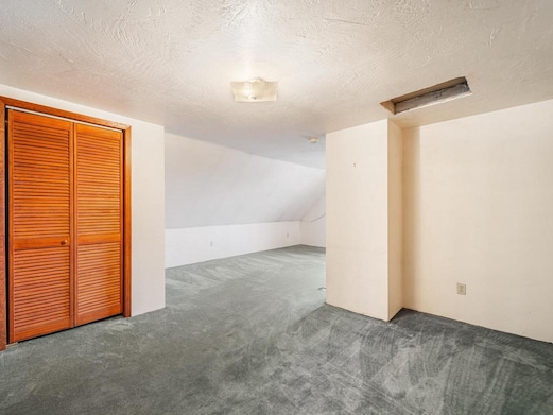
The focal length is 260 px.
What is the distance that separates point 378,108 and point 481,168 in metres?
1.20

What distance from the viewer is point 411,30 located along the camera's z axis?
4.65ft

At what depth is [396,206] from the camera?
301 cm

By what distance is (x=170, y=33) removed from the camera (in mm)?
1332

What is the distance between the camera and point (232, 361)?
1.94 meters

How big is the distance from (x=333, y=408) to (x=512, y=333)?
2073 mm

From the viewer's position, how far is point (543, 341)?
2.47m

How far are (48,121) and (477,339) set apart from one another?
415 centimetres

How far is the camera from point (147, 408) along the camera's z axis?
1426mm

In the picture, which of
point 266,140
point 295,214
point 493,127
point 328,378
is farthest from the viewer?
point 295,214

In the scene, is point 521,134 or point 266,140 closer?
point 521,134

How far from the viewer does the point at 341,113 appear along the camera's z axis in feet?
8.52

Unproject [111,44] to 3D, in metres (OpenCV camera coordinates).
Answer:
(-0.93, -0.92, 1.39)

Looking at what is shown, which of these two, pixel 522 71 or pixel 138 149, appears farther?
pixel 138 149

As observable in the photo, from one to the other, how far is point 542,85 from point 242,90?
2.22 metres

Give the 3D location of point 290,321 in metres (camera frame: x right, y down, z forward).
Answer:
(0.12, 1.15, 2.70)

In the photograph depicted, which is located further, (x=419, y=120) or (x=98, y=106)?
(x=419, y=120)

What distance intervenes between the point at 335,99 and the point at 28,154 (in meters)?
2.58

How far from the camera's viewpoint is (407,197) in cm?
318

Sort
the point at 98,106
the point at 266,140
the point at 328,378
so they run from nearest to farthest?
the point at 328,378
the point at 98,106
the point at 266,140

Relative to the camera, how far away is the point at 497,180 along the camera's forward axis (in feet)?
8.84

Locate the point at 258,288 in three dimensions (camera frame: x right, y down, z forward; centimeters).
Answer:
(-29, 115, 374)

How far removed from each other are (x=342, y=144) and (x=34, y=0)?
276 cm
